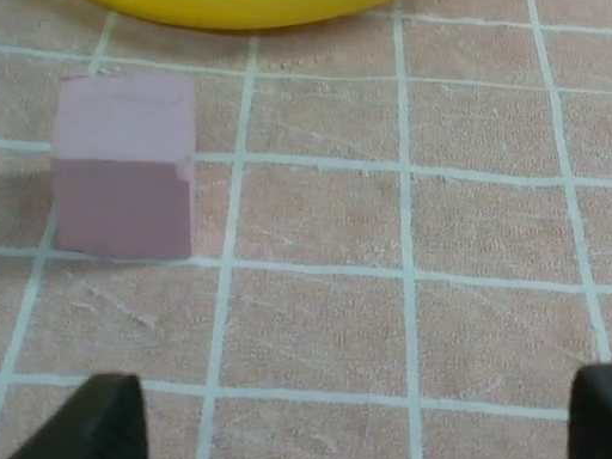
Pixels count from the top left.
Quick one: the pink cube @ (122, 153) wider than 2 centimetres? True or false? true
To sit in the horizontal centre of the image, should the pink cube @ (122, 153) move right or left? right
